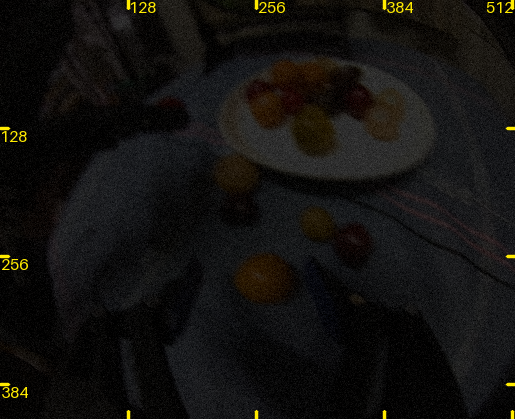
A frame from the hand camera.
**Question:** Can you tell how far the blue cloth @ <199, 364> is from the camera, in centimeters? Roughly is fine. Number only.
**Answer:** 12

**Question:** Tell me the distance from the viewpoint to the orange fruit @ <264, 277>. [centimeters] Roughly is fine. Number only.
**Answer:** 11

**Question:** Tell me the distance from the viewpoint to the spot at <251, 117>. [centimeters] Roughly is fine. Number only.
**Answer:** 24

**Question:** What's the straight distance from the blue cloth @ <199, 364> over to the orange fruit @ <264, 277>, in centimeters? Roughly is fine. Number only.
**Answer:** 10

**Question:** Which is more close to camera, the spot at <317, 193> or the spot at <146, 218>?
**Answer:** spot at <317, 193>

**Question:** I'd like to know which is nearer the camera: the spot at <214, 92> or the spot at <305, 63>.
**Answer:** spot at <305, 63>

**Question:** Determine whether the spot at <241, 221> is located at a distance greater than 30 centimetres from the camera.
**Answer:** Nope.

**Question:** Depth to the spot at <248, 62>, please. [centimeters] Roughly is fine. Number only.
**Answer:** 36

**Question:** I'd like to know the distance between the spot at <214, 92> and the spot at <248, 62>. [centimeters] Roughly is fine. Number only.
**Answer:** 14

